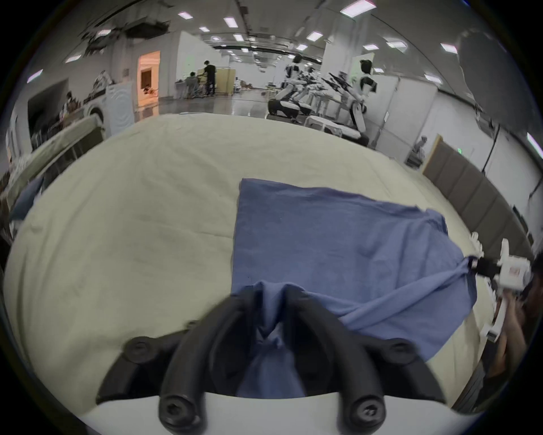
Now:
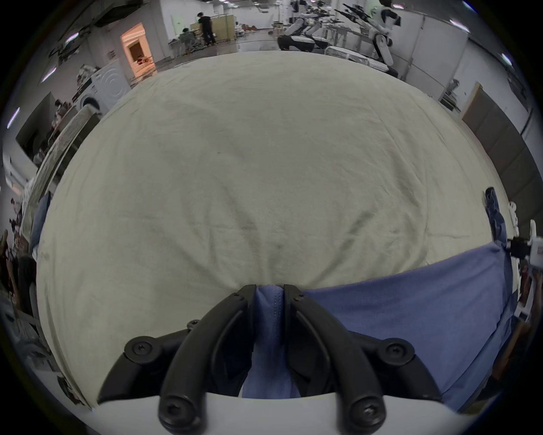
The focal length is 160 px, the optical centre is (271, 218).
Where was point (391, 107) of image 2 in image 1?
[347, 174]
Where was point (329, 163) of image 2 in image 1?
[291, 212]
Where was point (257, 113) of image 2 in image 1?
[248, 175]
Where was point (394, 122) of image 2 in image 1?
[345, 185]
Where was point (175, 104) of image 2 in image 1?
[186, 152]
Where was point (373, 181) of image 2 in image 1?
[320, 223]
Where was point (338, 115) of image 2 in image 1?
[303, 181]
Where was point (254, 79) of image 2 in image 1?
[247, 146]
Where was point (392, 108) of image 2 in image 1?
[348, 174]
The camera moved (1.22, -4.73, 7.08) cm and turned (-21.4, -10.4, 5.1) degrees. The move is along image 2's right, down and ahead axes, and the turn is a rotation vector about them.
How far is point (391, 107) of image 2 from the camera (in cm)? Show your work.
Match in image 1: (347, 174)
Lens distortion: too large to triangulate
Estimated depth ≈ 20.5 cm
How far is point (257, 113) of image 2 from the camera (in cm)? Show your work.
Match in image 1: (248, 175)
Lens distortion: too large to triangulate
Estimated depth ≈ 17.1 cm
